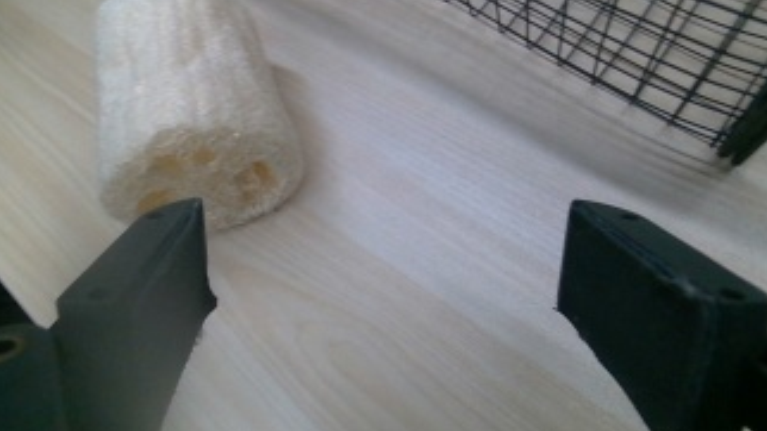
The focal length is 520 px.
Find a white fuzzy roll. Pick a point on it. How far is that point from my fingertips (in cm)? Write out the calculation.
Where the fingertips would meet: at (378, 227), depth ≈ 11.2 cm
White fuzzy roll: at (198, 141), depth ≈ 15.2 cm
Forward = object depth - fingertip depth = 15.2 - 11.2 = 4.0 cm
Right of the fingertips ≈ -4.9 cm
Down from the fingertips ≈ -2.3 cm
Total distance = √(forward² + right² + down²) = √(4.0² + (-4.9)² + (-2.3)²) = 6.7 cm
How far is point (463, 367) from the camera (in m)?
0.16
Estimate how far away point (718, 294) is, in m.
0.07
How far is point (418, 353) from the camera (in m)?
0.17
